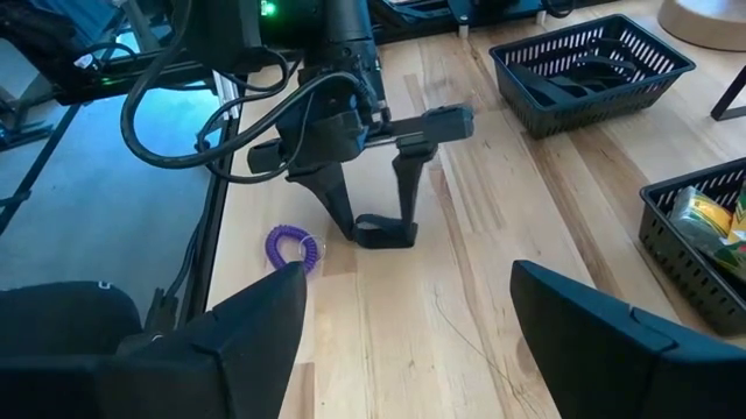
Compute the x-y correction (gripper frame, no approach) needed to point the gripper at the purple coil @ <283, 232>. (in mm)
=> Aligning the claw with the purple coil @ <283, 232> in the gripper's frame takes 101 millimetres to the left and 87 millimetres down.
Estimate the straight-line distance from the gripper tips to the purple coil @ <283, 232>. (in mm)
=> approx 261 millimetres
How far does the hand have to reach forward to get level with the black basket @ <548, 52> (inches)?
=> Around 14.0 inches to go.
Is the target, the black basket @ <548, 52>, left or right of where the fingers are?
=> Right, as far as I can tell.
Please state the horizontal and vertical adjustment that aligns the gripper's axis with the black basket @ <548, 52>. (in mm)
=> Move 174 millimetres to the right and 71 millimetres up.
